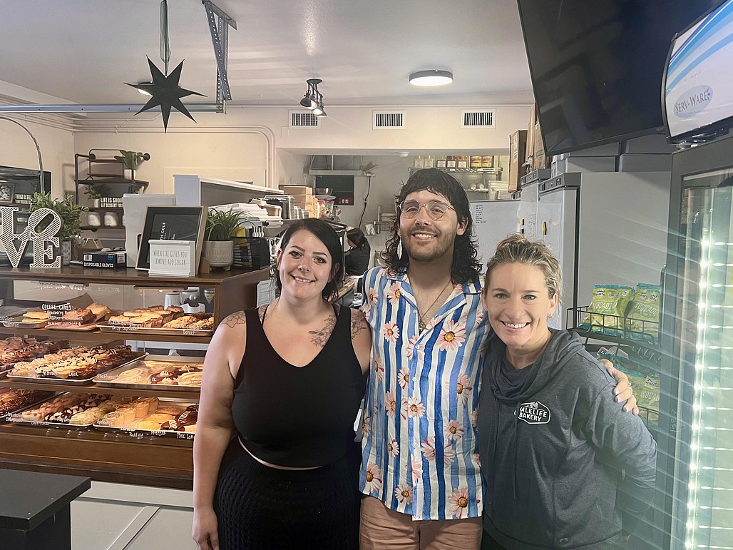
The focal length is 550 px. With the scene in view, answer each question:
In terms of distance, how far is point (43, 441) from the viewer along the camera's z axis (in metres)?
2.88

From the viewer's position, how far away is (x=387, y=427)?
154 centimetres

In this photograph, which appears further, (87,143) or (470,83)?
(87,143)

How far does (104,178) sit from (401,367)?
6.25 metres

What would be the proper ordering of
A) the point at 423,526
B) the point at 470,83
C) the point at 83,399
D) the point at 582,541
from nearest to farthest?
1. the point at 582,541
2. the point at 423,526
3. the point at 83,399
4. the point at 470,83

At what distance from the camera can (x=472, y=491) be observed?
146 centimetres

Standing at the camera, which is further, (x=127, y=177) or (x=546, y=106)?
(x=127, y=177)

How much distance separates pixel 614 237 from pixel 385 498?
4.68 ft

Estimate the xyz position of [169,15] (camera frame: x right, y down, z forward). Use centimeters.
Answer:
(-134, -177, 376)

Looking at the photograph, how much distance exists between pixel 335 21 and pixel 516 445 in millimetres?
3341

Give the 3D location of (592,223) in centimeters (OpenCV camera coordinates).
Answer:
(92, -21, 224)

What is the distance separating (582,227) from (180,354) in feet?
7.85

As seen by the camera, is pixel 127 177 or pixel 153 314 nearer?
pixel 153 314

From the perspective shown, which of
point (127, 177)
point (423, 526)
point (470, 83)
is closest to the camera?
point (423, 526)

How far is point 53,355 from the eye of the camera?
305 centimetres

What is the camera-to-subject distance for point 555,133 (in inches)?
97.9

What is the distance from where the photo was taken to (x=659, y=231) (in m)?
2.35

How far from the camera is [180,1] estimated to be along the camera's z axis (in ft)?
11.6

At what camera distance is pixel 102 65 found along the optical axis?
498cm

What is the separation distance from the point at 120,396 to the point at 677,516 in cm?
286

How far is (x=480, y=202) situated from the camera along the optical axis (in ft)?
14.0

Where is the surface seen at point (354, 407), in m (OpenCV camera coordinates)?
(-0.04, 0.41, 1.72)

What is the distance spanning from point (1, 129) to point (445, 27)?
16.0ft
